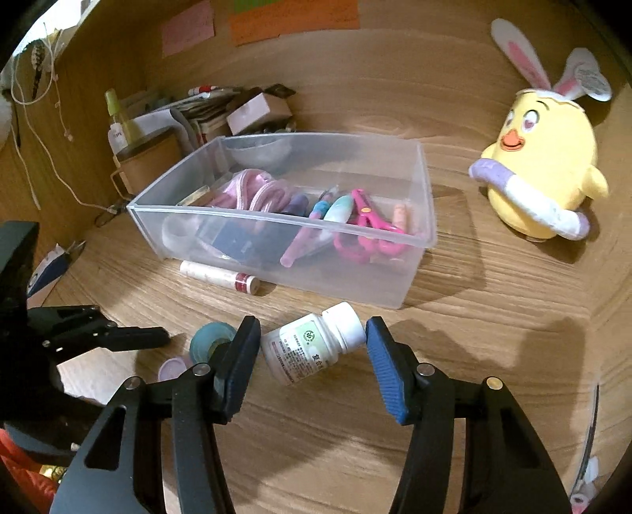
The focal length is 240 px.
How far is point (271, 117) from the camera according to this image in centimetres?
29.9

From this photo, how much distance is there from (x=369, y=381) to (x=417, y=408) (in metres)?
0.085

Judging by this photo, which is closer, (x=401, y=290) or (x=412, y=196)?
(x=401, y=290)

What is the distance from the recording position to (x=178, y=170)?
231mm

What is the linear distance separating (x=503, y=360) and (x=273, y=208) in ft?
0.801

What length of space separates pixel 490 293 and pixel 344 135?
0.210 m

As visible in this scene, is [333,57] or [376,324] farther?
[333,57]

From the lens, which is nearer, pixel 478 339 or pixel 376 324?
pixel 376 324

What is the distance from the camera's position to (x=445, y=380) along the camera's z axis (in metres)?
0.066

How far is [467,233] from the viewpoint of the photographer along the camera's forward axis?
0.723 ft

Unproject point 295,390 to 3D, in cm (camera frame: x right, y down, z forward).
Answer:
(-1.0, 8.1, 14.1)

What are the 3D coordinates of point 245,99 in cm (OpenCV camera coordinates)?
(-9.2, -22.9, 27.7)

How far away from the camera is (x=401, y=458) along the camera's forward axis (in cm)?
10.1

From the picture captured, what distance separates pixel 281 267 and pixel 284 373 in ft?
0.285

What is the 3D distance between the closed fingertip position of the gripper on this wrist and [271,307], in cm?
6.6

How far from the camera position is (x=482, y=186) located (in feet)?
0.922

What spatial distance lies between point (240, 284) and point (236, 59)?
372 mm

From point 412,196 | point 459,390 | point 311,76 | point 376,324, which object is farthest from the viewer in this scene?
point 311,76

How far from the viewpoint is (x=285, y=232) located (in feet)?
0.481

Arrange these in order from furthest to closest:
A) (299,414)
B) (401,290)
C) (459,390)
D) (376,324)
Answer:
(401,290), (299,414), (376,324), (459,390)

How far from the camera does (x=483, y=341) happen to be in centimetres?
14.2

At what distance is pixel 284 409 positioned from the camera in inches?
5.19

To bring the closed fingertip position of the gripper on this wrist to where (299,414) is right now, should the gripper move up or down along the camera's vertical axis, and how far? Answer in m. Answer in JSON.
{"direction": "down", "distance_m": 0.056}

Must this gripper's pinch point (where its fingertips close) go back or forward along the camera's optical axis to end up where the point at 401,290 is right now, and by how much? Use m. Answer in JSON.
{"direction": "forward", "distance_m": 0.026}

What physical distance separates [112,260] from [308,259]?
0.287 metres

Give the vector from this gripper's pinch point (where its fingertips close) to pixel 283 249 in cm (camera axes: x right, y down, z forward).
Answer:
(-1.9, -4.5, 3.2)

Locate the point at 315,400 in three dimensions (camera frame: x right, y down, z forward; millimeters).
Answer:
(3, 85, 134)
